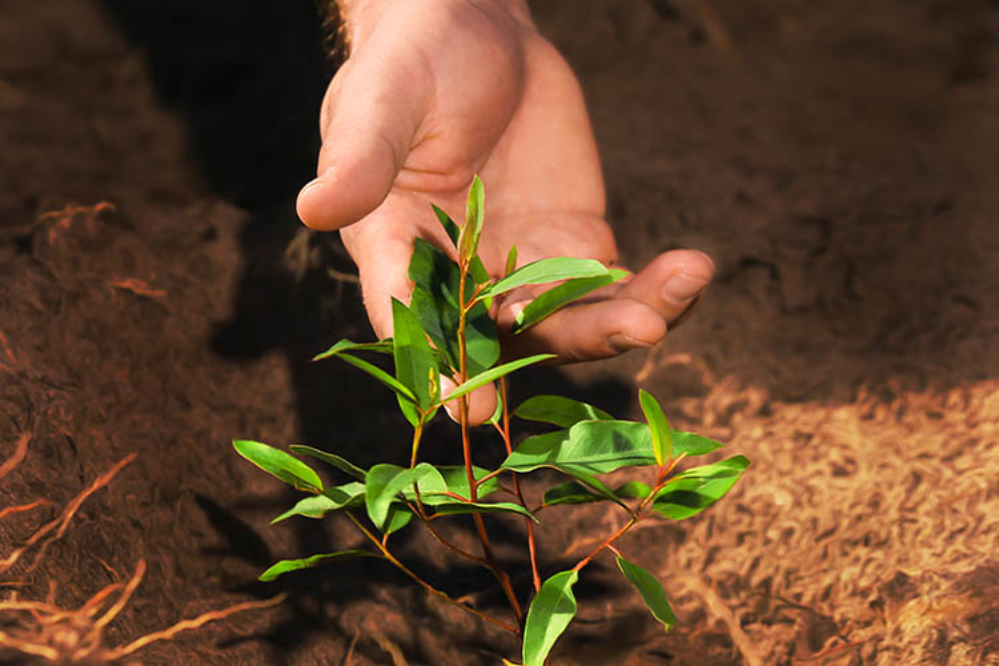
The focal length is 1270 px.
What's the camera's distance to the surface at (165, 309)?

22.0 inches

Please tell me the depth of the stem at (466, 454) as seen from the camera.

14.9 inches

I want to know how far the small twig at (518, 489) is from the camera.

16.0 inches

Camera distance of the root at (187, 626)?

16.9 inches

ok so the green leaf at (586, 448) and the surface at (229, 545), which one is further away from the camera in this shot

the surface at (229, 545)

